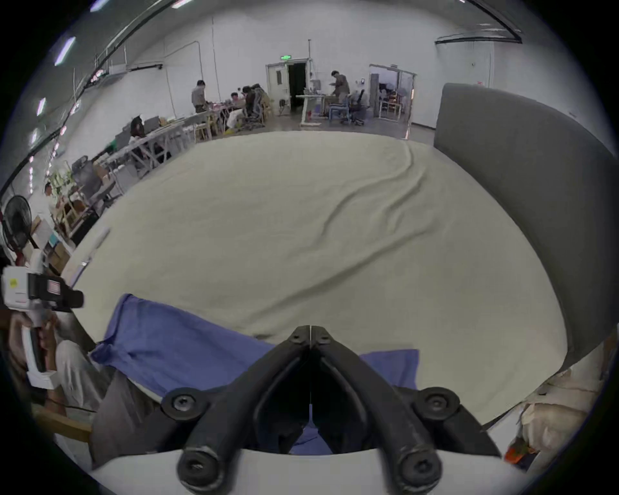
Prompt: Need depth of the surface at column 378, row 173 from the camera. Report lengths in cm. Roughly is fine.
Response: 58cm

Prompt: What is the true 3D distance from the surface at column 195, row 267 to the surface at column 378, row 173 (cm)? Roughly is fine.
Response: 62cm

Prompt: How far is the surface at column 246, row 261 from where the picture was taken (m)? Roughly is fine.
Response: 0.33m

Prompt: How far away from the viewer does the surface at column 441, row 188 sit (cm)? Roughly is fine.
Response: 53cm

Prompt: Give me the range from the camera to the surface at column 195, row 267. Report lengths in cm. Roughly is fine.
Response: 33cm

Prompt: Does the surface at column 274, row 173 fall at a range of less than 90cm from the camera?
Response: yes

